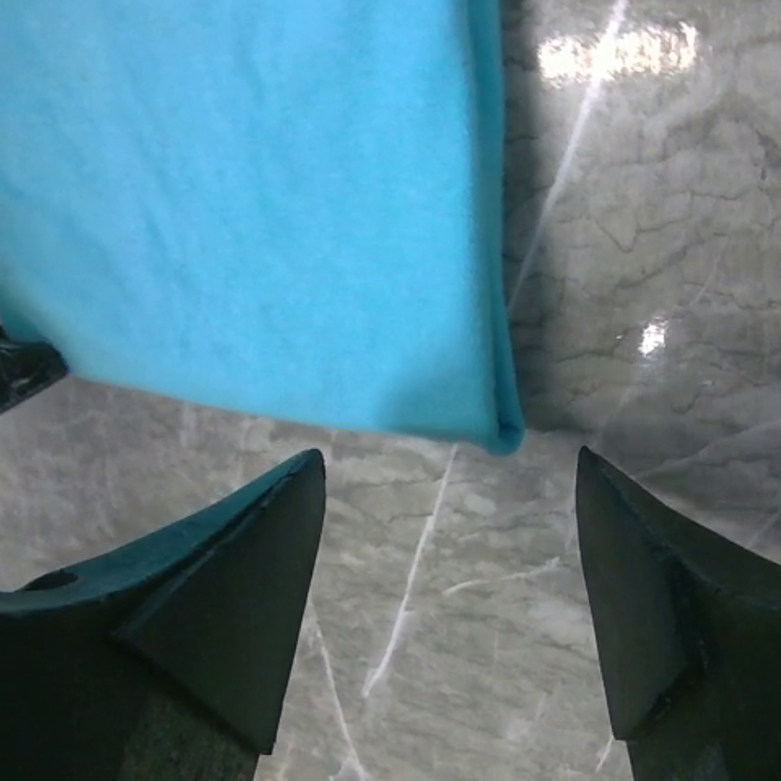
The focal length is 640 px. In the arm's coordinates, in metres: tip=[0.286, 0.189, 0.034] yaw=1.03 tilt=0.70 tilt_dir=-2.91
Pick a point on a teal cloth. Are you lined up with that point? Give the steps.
Teal cloth: pixel (231, 199)
Spot straight below the gripper: (466, 452)
Gap right in the image ≈ -0.073 m
Gap up in the image ≈ 0.057 m
Image right, in the arm's axes = (cos(yaw), sin(yaw)) = (cos(1.03), sin(1.03)) = (0.515, 0.857)
Image up, in the arm's axes = (-sin(yaw), cos(yaw)) = (-0.857, 0.515)
Move = gap right · image right + gap up · image up = -0.073 · (0.515, 0.857) + 0.057 · (-0.857, 0.515) = (-0.086, -0.033) m
Goal = tip + move = (0.286, 0.189) + (-0.086, -0.033) = (0.200, 0.156) m
Distance to move = √((-0.086)² + (-0.033)²) = 0.092 m
Lined up (within 0.02 m)? 0.092 ≥ 0.02, so no
